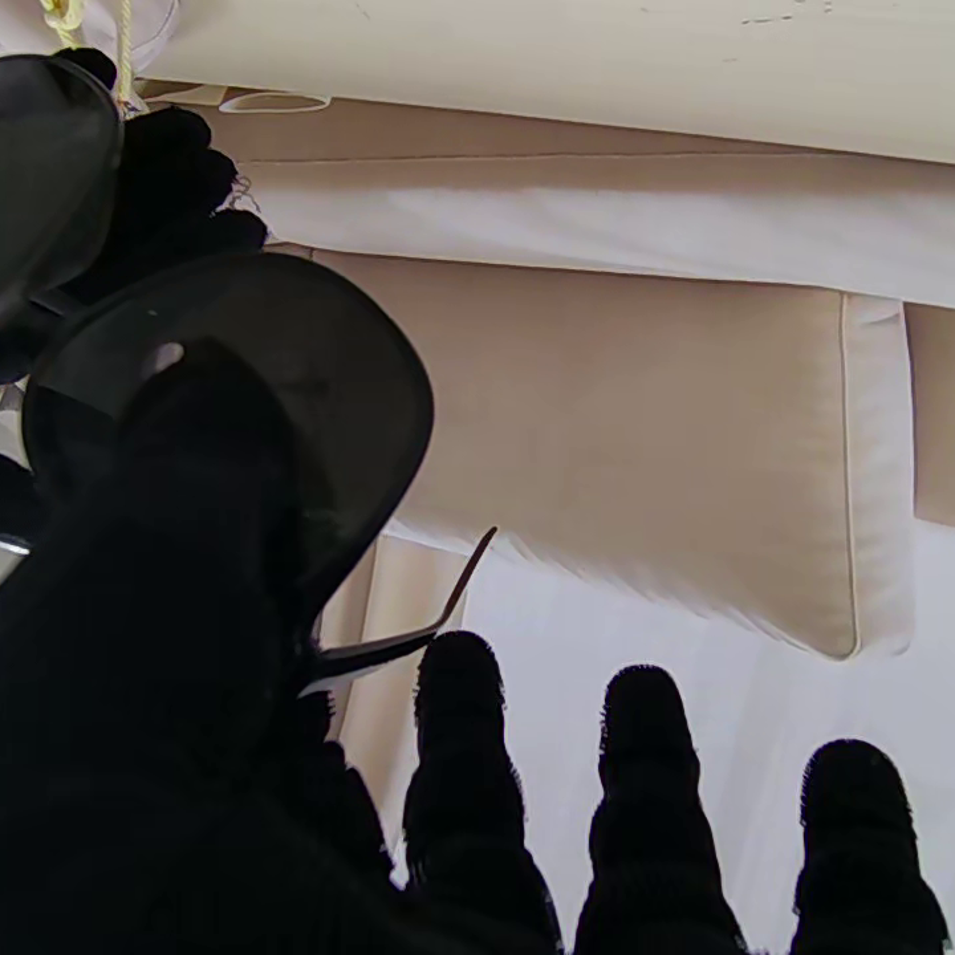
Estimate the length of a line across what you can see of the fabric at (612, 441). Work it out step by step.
Physical size ≈ 20.6 cm
Edges: (602, 581), (625, 277)
Size in pixels = sqrt((625 - 602)^2 + (581 - 277)^2) = 305 px
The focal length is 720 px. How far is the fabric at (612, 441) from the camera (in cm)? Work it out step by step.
Distance = focal length * physical size / size in pixels = 720 * 20.6 / 305 = 48.6 cm
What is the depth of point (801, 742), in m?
0.470
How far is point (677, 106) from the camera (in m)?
0.412
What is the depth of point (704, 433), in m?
0.461
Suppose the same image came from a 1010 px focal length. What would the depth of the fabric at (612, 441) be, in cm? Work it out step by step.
Distance = focal length * physical size / size in pixels = 1010 * 20.6 / 305 = 68.2 cm
